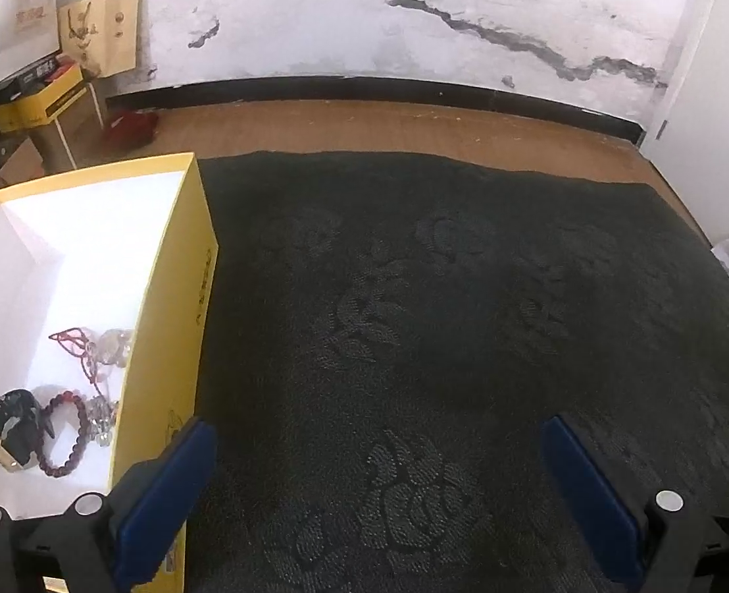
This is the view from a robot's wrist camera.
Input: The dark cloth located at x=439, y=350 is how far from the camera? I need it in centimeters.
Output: 31.9 cm
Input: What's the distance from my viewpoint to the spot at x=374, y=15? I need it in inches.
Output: 48.5 in
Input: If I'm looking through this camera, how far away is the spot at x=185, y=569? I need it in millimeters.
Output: 202 mm
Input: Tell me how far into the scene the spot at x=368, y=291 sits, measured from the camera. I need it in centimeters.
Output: 35.1 cm
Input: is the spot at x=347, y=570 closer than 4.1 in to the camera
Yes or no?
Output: No
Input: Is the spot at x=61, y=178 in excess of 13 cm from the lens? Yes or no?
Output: Yes
